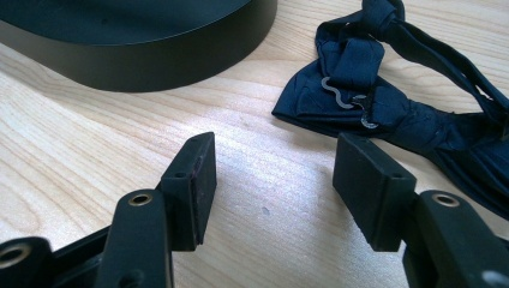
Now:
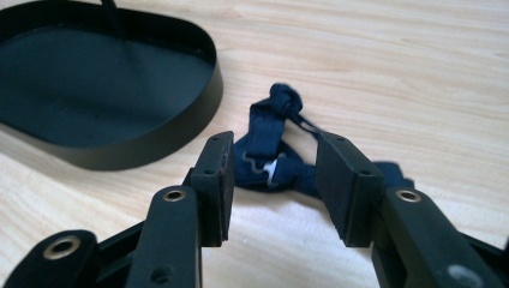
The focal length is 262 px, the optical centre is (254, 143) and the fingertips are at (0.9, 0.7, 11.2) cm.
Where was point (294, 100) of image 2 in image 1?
[400, 11]
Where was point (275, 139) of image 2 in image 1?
[373, 64]
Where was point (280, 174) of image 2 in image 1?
[379, 113]
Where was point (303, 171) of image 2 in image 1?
[413, 111]
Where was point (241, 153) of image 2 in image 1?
[316, 81]
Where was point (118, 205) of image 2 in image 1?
[135, 137]
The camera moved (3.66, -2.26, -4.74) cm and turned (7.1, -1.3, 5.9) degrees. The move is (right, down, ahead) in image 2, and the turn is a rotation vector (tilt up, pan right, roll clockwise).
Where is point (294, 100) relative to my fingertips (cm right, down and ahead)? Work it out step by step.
In image 1: (400, 11)
Lens distortion: small
With the camera's turn undone = (400, 11) rotated by (-7.1, 1.3, -5.9) degrees = (387, 35)
Parallax in x = 387 - 294 = 93 px
Pixels from centre = 387 - 254 = 133 px
Depth = (focal length * move right - pixels from centre * move ahead) / parallax = (262 * 3.66 - 133 * (-4.74)) / 93 = (958.92 - (-630.42)) / 93 = 1589.34 / 93 = 17.1 cm
Right of the camera = (x - centre x) * depth / focal length = (294 - 254) * 17.1 / 262 = 2.6 cm
Down from the camera = (y - centre y) * depth / focal length = (100 - 143) * 17.1 / 262 = -2.8 cm
From the fingertips = (right, down, depth) - fingertips = (2.6, -2.8, 17.1) - (0.9, 0.7, 11.2) = (1.7, -3.5, 5.9) cm
Between the fingers? no
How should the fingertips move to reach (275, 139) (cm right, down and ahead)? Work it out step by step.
In image 1: (373, 64)
Lens distortion: small
With the camera's turn undone = (373, 64) rotated by (-7.1, 1.3, -5.9) degrees = (369, 86)
Parallax in x = 369 - 275 = 94 px
Pixels from centre = 369 - 254 = 115 px
Depth = (focal length * move right - pixels from centre * move ahead) / parallax = (262 * 3.66 - 115 * (-4.74)) / 94 = (958.92 - (-545.1)) / 94 = 1504.02 / 94 = 16.0 cm
Right of the camera = (x - centre x) * depth / focal length = (275 - 254) * 16.0 / 262 = 1.3 cm
Down from the camera = (y - centre y) * depth / focal length = (139 - 143) * 16.0 / 262 = -0.2 cm
From the fingertips = (right, down, depth) - fingertips = (1.3, -0.2, 16.0) - (0.9, 0.7, 11.2) = (0.4, -0.9, 4.8) cm
Between the fingers? no
